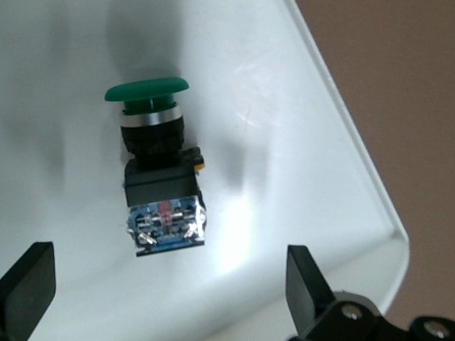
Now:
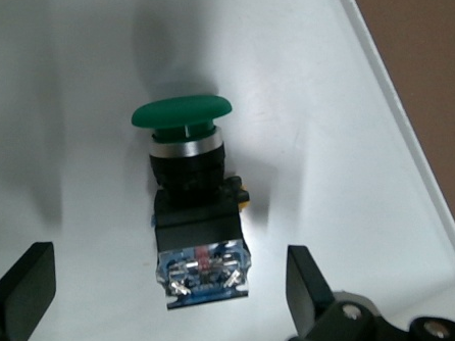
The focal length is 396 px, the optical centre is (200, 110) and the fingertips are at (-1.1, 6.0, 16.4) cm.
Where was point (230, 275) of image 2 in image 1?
[189, 227]
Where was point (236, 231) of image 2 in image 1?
[193, 189]
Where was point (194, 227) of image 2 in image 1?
[158, 186]
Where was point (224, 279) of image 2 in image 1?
[184, 230]
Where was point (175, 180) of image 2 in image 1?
[141, 145]
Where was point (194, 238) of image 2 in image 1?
[158, 195]
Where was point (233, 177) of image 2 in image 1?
[193, 147]
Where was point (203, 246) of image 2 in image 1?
[165, 202]
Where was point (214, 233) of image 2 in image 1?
[175, 190]
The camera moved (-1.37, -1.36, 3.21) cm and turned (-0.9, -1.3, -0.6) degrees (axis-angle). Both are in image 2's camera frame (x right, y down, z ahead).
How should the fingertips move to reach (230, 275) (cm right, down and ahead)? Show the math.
In image 1: (189, 227)
Lens distortion: small
Corrected for the turn = (189, 227) rotated by (0.9, 1.3, 0.6) degrees = (197, 220)
Parallax in y = 220 - 275 = -55 px
Pixels from centre = 220 - 110 = 110 px
Depth = (focal length * move down - pixels from centre * move ahead) / parallax = (396 * (-1.36) - 110 * 3.21) / (-55) = (-538.56 - 353.1) / (-55) = -891.66 / (-55) = 16.2 cm
Right of the camera = (x - centre x) * depth / focal length = (230 - 200) * 16.2 / 396 = 1.2 cm
Down from the camera = (y - centre y) * depth / focal length = (275 - 110) * 16.2 / 396 = 6.8 cm
Offset = (right, down, depth) - fingertips = (1.2, 6.8, 16.2) - (-1.1, 6.0, 16.4) = (2.3, 0.8, -0.2) cm
Is that point where the fingertips would close? maybe
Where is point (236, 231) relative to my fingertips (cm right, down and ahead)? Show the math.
In image 1: (193, 189)
Lens distortion: small
Corrected for the turn = (193, 189) rotated by (0.9, 1.3, 0.6) degrees = (201, 183)
Parallax in y = 183 - 231 = -48 px
Pixels from centre = 183 - 110 = 73 px
Depth = (focal length * move down - pixels from centre * move ahead) / parallax = (396 * (-1.36) - 73 * 3.21) / (-48) = (-538.56 - 234.33) / (-48) = -772.89 / (-48) = 16.1 cm
Right of the camera = (x - centre x) * depth / focal length = (236 - 200) * 16.1 / 396 = 1.5 cm
Down from the camera = (y - centre y) * depth / focal length = (231 - 110) * 16.1 / 396 = 4.9 cm
Offset = (right, down, depth) - fingertips = (1.5, 4.9, 16.1) - (-1.1, 6.0, 16.4) = (2.6, -1.1, -0.3) cm
Is that point where the fingertips would close? maybe
